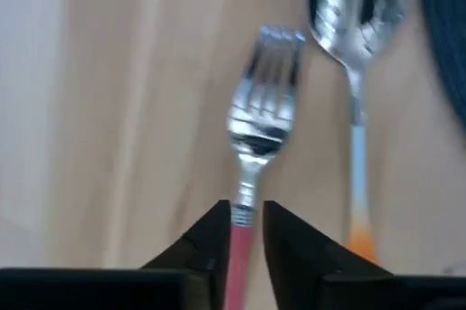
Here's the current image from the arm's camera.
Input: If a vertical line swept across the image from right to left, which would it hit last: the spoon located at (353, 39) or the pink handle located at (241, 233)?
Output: the pink handle
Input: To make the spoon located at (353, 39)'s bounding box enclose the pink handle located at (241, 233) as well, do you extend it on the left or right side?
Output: left
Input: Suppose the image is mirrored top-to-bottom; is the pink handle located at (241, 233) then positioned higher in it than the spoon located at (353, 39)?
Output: yes
